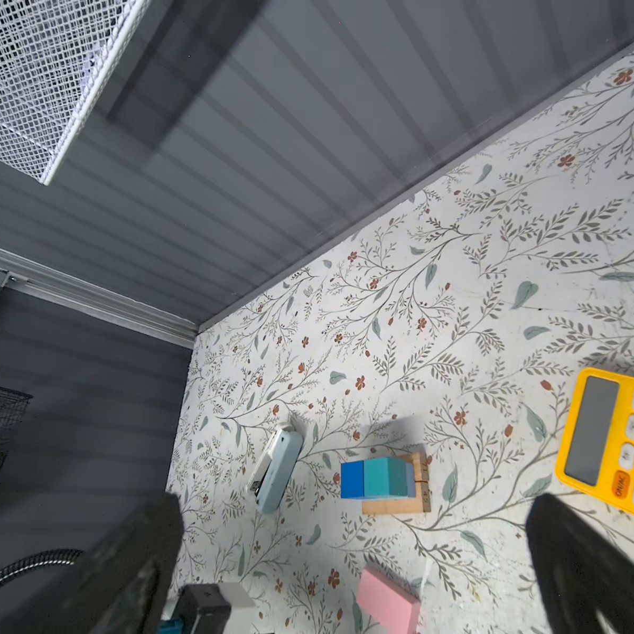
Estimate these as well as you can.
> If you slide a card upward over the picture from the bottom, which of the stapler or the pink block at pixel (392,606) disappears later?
The stapler.
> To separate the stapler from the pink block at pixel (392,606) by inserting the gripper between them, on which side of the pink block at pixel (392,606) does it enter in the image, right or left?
Left.
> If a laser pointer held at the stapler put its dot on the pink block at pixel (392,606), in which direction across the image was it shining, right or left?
Right.
